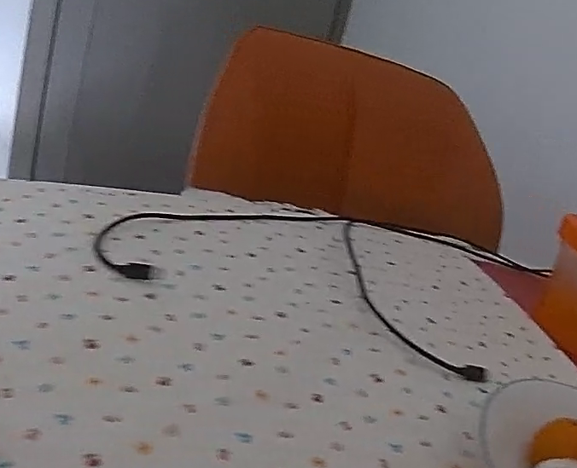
Query: If you measured straight from the spot at column 515, row 12 to the spot at column 134, row 202 with a ruler, what would you get? Roughly is fine.
Result: Around 1087 mm, point to point.
Query: If you measured straight from the spot at column 358, row 374 to the spot at column 61, row 93 with a ruler, what would you get? Roughly is fine.
Result: Around 1483 mm, point to point.
Query: If you measured straight from the spot at column 189, row 206 to the spot at column 49, row 95 with a ruler, what would you get? Roughly is fine.
Result: Around 1252 mm, point to point.
Query: Is it the spot at column 61, row 93 or the spot at column 358, row 374 that's farther from the camera?
Result: The spot at column 61, row 93.
Query: At what distance from the camera does the spot at column 49, row 95 appear? Roughly is fine.
Result: Around 1627 mm.
Query: How far away does the spot at column 515, row 12 sit from the point where this was shot? Roughly is fine.
Result: The depth is 1279 mm.
Query: Is the separation between the spot at column 189, row 206 and the camera under 700 mm? Answer yes or no.
Result: yes
Query: closer to camera: the spot at column 134, row 202 or the spot at column 343, row 466?
Result: The spot at column 343, row 466, by the look of it.
